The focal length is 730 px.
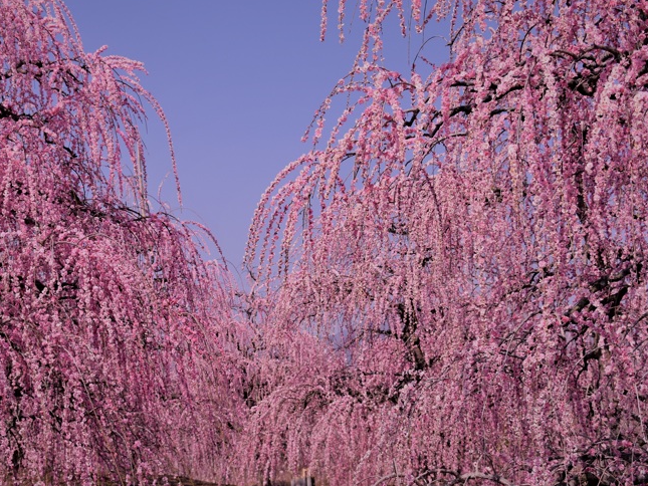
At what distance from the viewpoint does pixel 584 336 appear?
12.6 ft

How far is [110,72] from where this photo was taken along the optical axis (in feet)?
23.3

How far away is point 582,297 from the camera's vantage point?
3.82m

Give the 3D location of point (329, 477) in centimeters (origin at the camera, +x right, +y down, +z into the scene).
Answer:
(8, 392, 1227)

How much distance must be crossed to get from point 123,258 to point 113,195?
68.7 inches

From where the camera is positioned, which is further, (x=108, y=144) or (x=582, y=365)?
(x=108, y=144)

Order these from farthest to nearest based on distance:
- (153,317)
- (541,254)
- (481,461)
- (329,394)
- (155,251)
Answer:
(329,394), (155,251), (153,317), (481,461), (541,254)

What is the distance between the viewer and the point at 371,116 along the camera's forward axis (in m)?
3.38

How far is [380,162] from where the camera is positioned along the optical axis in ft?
11.2

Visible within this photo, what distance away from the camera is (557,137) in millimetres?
3135

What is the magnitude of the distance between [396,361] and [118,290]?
5.76 meters

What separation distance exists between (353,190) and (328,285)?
0.91 m

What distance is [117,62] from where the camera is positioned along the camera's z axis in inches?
290

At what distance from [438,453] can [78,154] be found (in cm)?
434

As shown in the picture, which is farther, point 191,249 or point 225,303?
point 225,303

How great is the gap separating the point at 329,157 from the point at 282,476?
46.2ft

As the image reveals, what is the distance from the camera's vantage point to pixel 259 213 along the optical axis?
146 inches

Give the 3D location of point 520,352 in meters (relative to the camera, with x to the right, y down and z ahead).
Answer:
(1.06, 0.59, 3.99)

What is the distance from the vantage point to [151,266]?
747 cm

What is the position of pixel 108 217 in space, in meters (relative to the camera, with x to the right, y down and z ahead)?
(-2.19, -0.26, 7.28)

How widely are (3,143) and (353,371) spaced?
749 cm

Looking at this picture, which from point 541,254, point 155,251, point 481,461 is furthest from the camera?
point 155,251

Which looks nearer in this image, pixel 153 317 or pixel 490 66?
pixel 490 66
